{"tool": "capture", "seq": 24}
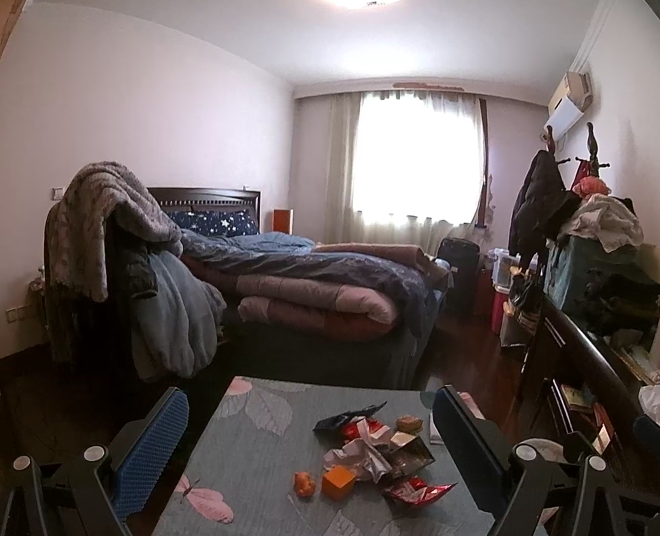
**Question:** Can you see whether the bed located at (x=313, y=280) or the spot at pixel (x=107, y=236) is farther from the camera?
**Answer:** The bed located at (x=313, y=280).

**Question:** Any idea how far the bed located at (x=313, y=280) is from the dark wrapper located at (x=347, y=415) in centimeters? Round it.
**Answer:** 53 cm.

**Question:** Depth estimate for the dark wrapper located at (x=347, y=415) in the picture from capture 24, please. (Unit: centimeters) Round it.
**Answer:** 48 cm.

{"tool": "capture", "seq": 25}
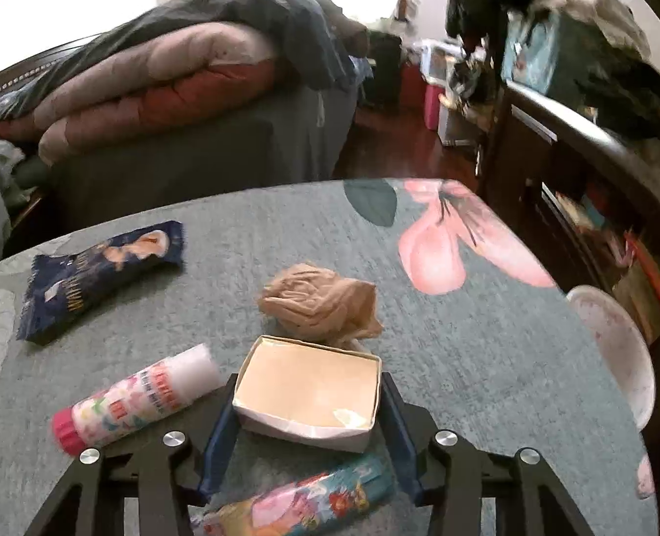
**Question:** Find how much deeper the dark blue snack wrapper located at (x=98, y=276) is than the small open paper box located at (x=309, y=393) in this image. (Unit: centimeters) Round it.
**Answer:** 4 cm.

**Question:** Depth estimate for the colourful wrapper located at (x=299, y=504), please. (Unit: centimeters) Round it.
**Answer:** 8 cm.

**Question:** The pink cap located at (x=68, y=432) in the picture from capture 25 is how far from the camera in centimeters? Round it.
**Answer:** 7 cm.

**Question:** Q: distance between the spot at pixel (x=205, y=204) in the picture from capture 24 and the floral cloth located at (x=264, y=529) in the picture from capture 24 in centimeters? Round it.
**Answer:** 272 cm.

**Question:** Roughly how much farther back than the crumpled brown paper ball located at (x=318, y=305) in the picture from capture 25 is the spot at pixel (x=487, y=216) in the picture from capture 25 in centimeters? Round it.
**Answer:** 13 cm.

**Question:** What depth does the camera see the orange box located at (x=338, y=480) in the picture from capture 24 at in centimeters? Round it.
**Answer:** 34 cm.

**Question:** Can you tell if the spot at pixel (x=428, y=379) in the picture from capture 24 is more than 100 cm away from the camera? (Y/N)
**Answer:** Y.

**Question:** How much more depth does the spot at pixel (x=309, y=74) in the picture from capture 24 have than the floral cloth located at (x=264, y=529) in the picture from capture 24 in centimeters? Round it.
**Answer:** 288 cm.

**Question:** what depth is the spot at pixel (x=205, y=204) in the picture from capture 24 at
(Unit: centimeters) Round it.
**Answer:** 259 cm.

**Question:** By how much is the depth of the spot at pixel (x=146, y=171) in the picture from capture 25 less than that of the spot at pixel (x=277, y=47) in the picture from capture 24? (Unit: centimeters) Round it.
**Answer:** 201 cm.

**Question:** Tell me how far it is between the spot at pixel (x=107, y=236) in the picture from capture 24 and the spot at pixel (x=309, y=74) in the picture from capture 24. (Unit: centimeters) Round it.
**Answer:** 347 cm.

